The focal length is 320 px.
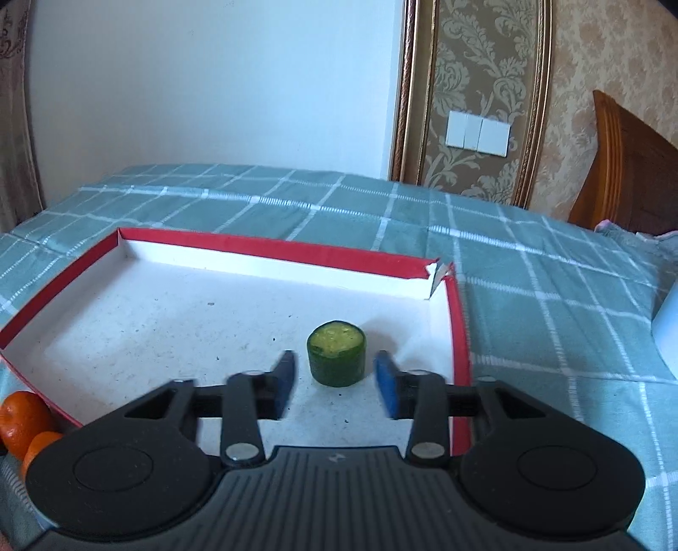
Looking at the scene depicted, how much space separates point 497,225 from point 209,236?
0.374 metres

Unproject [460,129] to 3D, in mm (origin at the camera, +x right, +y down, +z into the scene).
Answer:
(296, -364, 652)

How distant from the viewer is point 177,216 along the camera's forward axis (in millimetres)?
373

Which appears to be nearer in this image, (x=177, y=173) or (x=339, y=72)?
(x=177, y=173)

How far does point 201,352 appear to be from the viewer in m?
0.192

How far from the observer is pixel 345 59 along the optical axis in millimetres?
636

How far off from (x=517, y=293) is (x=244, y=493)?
0.977ft

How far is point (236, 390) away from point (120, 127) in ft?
3.232

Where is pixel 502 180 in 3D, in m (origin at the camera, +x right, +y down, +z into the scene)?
(0.437, -0.268, 0.721)

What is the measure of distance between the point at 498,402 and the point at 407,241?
28.2cm

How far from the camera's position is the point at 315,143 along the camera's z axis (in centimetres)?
75.9

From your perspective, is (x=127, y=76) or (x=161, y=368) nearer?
(x=161, y=368)

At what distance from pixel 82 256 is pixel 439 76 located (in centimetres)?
74.0

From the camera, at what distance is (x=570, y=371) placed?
0.188m

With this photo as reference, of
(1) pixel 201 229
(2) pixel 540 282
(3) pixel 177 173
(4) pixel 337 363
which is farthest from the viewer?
(3) pixel 177 173

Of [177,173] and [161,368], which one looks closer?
[161,368]

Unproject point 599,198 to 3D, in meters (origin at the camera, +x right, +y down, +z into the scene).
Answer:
(0.763, -0.242, 0.658)

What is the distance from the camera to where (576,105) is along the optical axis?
62.3 centimetres

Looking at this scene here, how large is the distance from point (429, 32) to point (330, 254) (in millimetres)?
633

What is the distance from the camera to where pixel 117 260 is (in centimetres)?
26.8

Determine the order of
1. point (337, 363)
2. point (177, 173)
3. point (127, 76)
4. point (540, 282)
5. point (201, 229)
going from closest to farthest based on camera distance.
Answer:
point (337, 363) < point (540, 282) < point (201, 229) < point (177, 173) < point (127, 76)

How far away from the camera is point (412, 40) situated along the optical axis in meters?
0.529

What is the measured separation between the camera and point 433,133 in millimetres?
661
